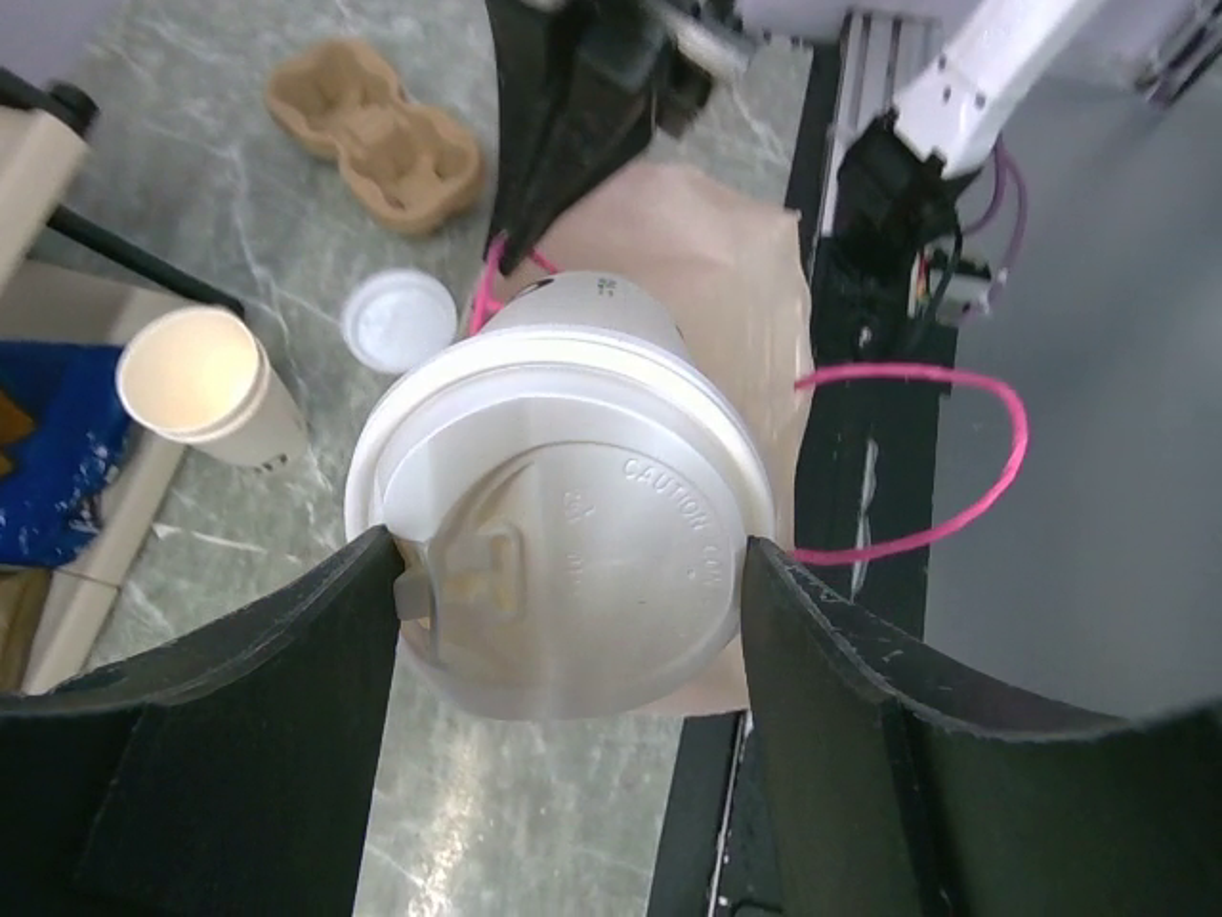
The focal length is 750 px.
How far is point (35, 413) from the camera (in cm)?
53.4
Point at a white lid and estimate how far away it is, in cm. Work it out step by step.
Pixel: (401, 316)
Edge pixels: (350, 349), (445, 288)
Size in the image = sqrt((445 - 350)^2 + (349 - 288)^2) = 113 px
Actual size ≈ 9.2 cm
Distance from the camera = focal length * actual size / size in the image = 750 * 9.2 / 113 = 61.1 cm
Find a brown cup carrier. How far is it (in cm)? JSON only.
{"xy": [409, 161], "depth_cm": 65.2}
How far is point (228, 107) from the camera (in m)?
0.705
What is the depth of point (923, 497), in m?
0.576
